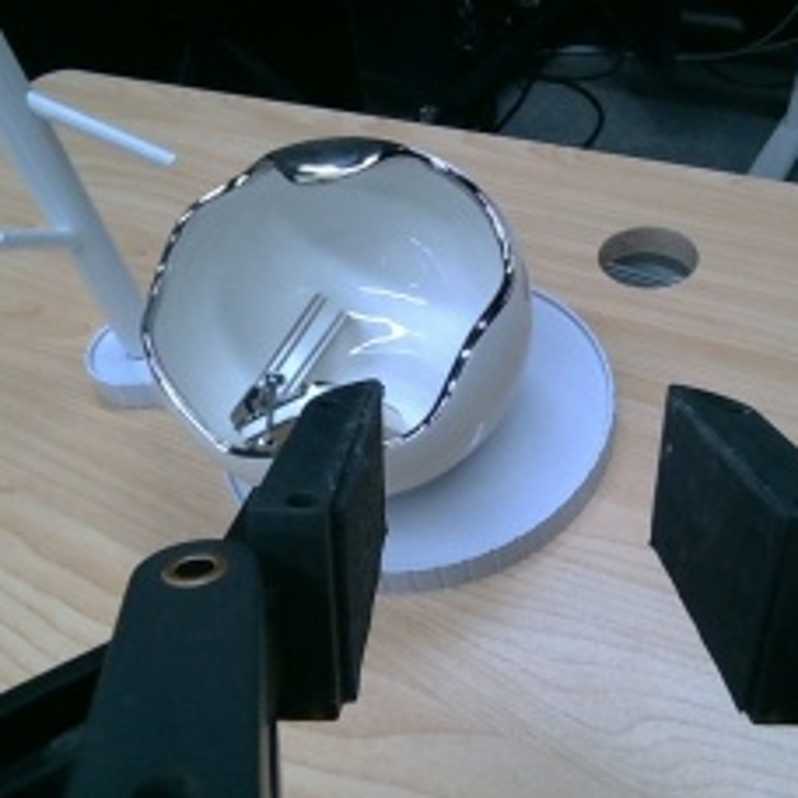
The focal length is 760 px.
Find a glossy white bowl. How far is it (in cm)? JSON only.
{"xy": [341, 257], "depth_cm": 32.2}
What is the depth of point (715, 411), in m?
0.094
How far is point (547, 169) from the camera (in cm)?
45.0
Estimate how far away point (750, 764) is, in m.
0.231
